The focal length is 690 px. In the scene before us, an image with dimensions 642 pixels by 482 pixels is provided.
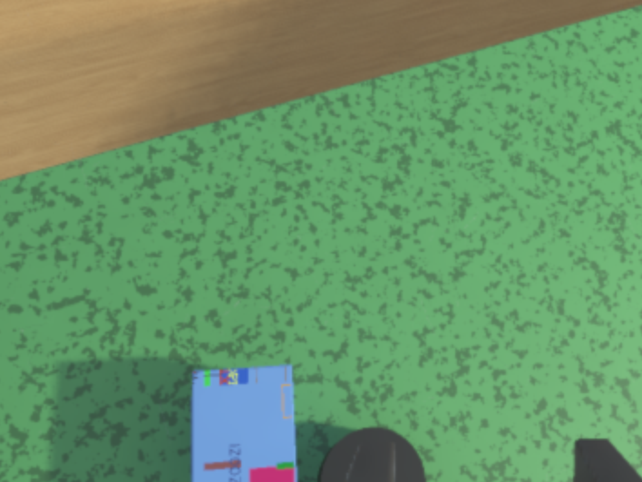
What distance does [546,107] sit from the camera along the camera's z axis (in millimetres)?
451

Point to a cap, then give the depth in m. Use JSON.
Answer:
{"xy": [405, 473], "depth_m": 0.339}

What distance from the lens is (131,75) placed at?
1148 millimetres

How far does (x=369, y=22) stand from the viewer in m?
1.23

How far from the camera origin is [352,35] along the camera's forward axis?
121.4 cm

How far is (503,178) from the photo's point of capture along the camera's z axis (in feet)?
1.41

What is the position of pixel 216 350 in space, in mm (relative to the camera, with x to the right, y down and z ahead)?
(-54, 58, 379)

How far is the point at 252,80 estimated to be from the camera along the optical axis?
1.16 meters

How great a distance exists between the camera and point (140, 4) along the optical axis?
3.925 feet

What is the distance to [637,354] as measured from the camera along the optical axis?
39.6 cm
